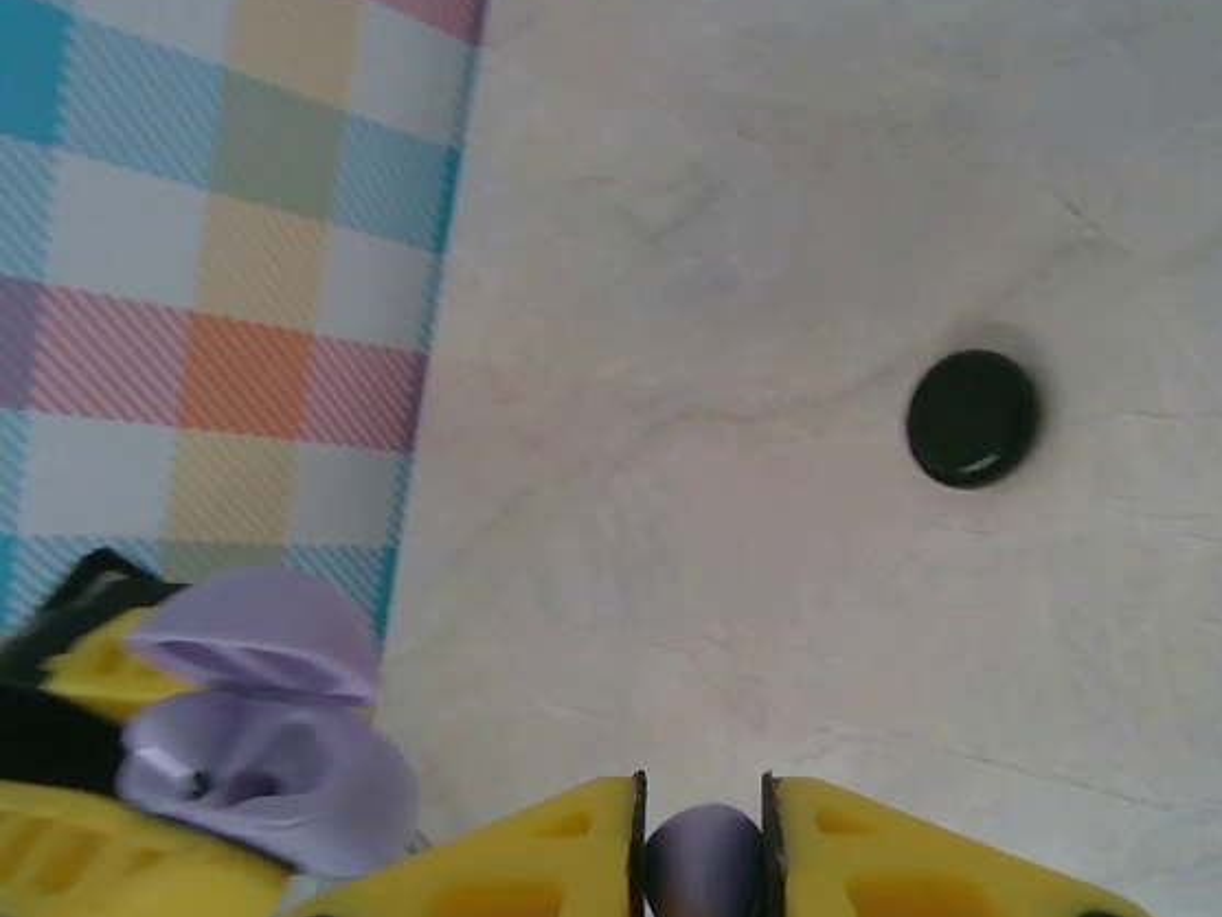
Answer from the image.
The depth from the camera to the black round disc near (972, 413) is 0.299 meters.
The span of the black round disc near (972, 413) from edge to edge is 0.047 meters.
